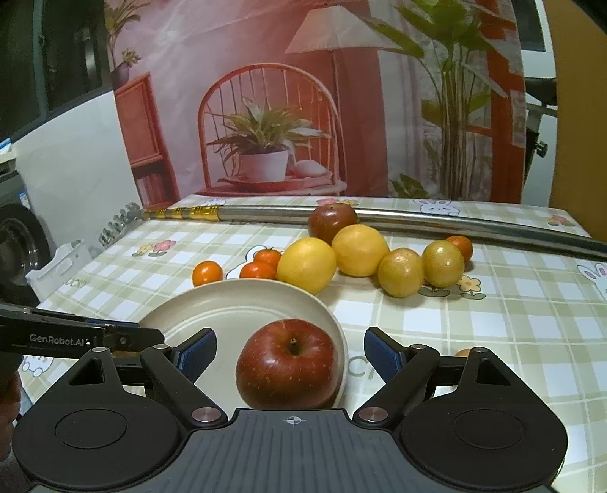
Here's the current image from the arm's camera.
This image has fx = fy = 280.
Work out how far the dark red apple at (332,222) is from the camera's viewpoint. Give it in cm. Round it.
32 cm
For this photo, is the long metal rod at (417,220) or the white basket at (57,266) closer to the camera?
the long metal rod
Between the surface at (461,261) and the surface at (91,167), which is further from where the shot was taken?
the surface at (91,167)
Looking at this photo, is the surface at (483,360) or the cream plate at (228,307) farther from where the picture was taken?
the cream plate at (228,307)
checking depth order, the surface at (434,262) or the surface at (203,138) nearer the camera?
the surface at (434,262)
